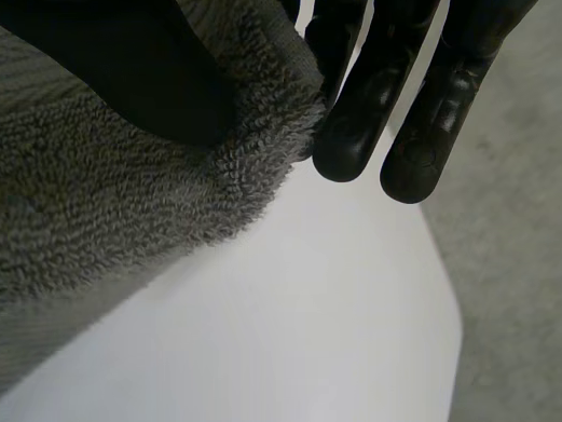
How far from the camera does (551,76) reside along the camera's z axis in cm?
48.4

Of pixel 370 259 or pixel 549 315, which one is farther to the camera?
pixel 549 315

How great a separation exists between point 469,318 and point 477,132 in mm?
274

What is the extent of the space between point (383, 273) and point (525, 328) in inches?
11.58

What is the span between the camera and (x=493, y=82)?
0.51 metres

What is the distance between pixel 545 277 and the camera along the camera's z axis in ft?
1.84

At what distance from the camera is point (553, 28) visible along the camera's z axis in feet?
1.53

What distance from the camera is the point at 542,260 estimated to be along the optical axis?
1.826ft

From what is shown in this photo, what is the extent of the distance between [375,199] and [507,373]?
372 millimetres

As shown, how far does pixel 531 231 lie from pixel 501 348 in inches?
7.27

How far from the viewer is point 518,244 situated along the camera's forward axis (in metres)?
0.56

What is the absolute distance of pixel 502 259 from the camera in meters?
0.58

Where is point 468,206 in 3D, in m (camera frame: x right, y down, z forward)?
(0.255, -0.006, 0.576)

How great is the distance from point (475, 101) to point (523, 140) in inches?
2.98

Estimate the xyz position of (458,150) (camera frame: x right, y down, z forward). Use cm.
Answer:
(23.6, -8.0, 55.9)

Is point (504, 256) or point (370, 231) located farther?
point (504, 256)

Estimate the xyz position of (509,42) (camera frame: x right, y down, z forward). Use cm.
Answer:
(27.1, -19.9, 49.2)

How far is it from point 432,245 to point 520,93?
228 mm

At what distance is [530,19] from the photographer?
1.558 feet

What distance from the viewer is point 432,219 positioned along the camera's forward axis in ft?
1.99
